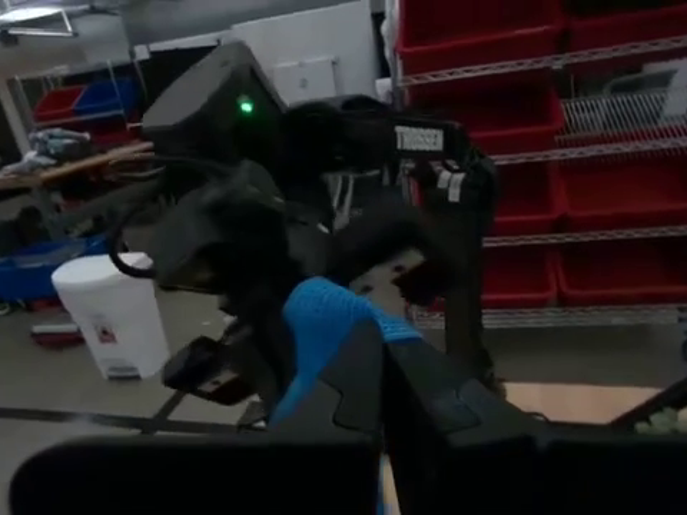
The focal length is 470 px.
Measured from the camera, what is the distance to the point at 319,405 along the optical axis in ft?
0.21

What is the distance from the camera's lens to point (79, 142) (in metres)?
3.85

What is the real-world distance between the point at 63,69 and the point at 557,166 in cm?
548.5

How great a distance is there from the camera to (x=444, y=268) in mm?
222

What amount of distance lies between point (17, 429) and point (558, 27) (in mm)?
2873

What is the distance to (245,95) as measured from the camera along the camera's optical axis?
256mm

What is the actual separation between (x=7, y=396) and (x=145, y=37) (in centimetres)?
449.3

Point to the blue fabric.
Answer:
[322,338]

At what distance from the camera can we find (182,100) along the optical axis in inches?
10.24

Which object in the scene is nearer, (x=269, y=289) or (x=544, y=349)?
(x=269, y=289)

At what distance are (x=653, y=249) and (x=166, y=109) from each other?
86.72 inches

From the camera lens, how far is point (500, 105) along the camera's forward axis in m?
1.85

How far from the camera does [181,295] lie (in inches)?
133.77

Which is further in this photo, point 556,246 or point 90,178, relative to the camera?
point 90,178

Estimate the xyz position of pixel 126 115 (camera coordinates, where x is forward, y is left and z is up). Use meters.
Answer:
(4.736, 2.233, 1.464)

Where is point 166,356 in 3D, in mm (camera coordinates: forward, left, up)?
(2582, 994, -560)

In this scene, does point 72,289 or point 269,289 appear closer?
point 269,289

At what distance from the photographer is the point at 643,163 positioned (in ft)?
6.06
